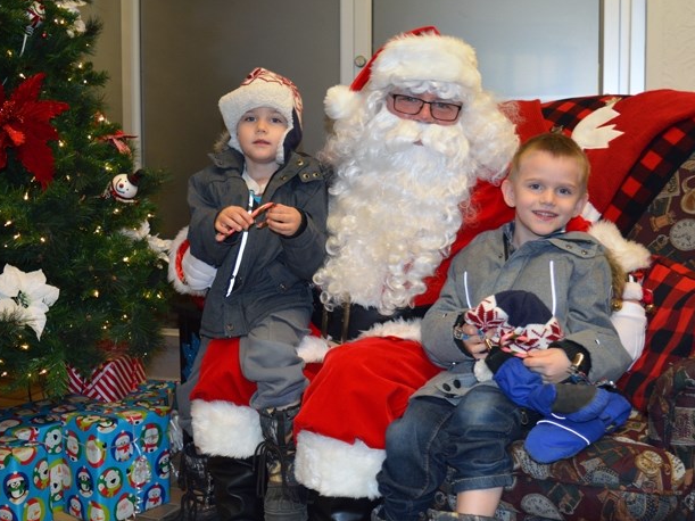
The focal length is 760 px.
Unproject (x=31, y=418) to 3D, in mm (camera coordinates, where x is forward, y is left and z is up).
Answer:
(2464, 1035, -515)

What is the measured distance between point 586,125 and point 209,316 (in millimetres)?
1291

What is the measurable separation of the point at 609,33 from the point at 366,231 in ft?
5.75

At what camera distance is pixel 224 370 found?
2.03 metres

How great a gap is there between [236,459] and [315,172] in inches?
33.1

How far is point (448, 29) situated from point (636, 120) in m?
1.43

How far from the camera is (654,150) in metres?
2.22

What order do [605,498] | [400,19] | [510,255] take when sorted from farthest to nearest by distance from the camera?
1. [400,19]
2. [510,255]
3. [605,498]

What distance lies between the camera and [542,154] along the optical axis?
72.1 inches

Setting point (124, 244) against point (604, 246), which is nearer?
point (604, 246)

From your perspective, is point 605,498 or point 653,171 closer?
point 605,498

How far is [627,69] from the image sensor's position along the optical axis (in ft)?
10.8

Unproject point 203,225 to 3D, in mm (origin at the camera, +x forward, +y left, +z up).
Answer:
(2074, 394, 95)

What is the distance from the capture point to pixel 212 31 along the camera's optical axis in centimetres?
398

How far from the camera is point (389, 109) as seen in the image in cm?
223

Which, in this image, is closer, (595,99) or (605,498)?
(605,498)

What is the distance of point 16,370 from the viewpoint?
229 centimetres

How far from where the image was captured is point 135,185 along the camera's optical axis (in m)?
2.58

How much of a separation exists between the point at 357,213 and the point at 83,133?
1.05 meters

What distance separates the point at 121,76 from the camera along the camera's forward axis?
426 centimetres

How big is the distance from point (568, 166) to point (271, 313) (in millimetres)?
866

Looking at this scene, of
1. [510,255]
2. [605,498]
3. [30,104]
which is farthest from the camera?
[30,104]

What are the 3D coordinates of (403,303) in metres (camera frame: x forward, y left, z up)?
(2.07, -0.15, -0.12)
